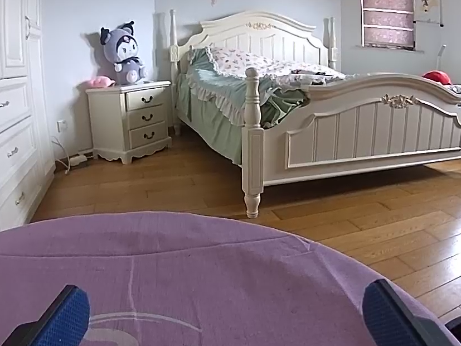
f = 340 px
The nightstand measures 0.7 metres across.
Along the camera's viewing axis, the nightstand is 2.6 metres out.
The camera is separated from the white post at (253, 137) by 1.5 metres.
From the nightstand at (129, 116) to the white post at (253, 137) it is 1.4 metres.
